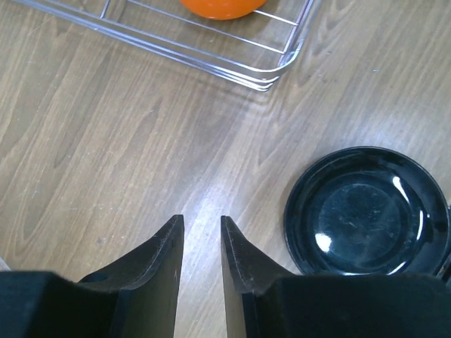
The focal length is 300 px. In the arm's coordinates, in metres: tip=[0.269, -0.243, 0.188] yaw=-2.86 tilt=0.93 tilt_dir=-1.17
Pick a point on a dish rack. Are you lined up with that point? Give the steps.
Dish rack: at (248, 51)
Going straight down, the gripper lands at: (234, 209)
Offset right in the picture ≈ 0.017 m
Offset up in the picture ≈ 0.168 m
Picture right, in the arm's axes = (cos(yaw), sin(yaw)) = (cos(-2.86), sin(-2.86)) = (-0.961, -0.278)
Picture up, in the arm's axes = (-sin(yaw), cos(yaw)) = (0.278, -0.961)
Move = offset right × picture right + offset up × picture up = 0.017 × (-0.961, -0.278) + 0.168 × (0.278, -0.961) = (0.030, -0.166) m
New position = tip + move = (0.269, -0.243) + (0.030, -0.166) = (0.299, -0.409) m
Distance to move = √(0.030² + (-0.166)²) = 0.169 m
Lined up (within 0.02 m)? 0.169 ≥ 0.02, so no
